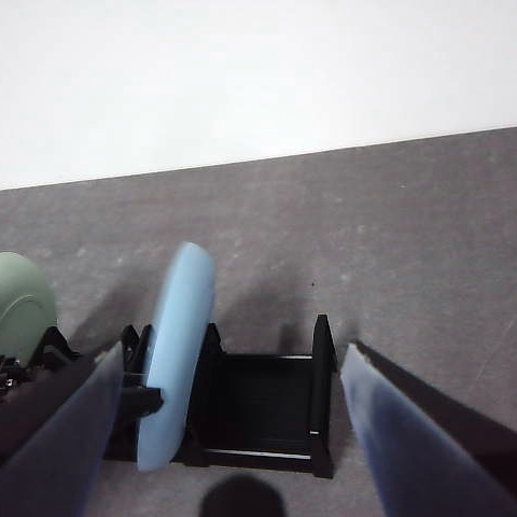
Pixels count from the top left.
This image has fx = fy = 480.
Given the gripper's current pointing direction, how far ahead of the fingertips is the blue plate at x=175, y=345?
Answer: 18.4 cm
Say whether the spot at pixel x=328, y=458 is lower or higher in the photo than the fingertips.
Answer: Lower
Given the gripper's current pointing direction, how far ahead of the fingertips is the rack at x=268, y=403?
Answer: 28.1 cm
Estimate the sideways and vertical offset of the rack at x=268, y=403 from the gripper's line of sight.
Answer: Right by 3.4 cm; down by 23.8 cm
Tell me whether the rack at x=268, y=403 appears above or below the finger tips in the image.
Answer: Below
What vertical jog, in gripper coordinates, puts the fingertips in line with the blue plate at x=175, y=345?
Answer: Down by 11.1 cm
